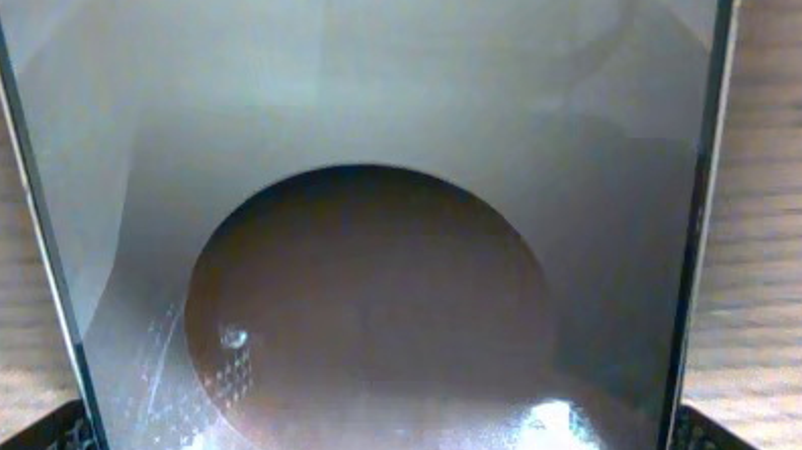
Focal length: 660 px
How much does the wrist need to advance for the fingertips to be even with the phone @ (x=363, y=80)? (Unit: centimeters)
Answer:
0.5 cm
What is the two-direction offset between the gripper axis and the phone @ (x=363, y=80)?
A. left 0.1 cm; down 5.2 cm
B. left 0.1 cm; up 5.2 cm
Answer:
B
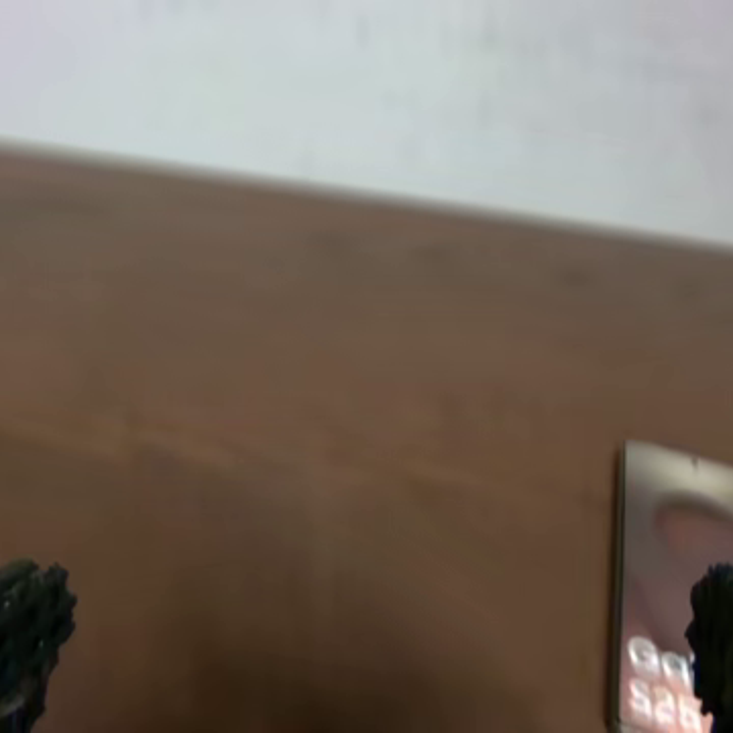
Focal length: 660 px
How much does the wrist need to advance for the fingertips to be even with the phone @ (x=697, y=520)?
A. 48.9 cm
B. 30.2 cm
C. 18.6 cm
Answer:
C
